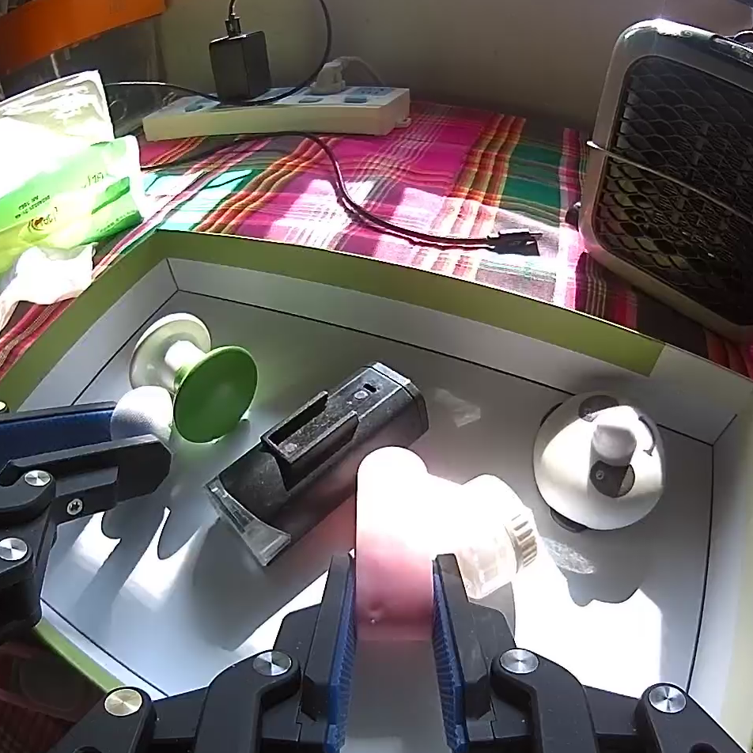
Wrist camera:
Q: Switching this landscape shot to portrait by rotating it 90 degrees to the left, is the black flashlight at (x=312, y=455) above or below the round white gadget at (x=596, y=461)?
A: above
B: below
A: B
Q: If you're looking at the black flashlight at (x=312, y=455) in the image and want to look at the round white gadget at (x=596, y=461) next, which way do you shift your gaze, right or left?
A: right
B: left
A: A
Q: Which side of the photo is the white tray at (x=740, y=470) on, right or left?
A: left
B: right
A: B
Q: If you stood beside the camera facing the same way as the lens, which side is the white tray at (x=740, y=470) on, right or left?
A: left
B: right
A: B
